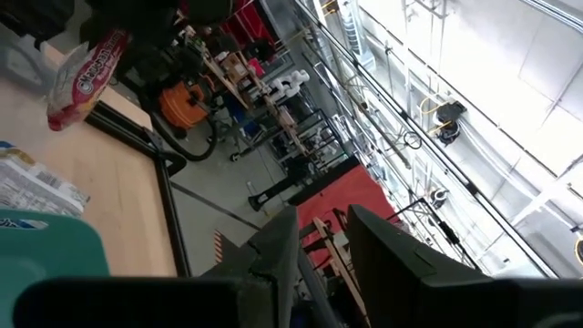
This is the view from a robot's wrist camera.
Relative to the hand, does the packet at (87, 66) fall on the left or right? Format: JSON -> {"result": "left"}
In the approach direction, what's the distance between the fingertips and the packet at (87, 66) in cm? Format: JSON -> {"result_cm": 26.1}
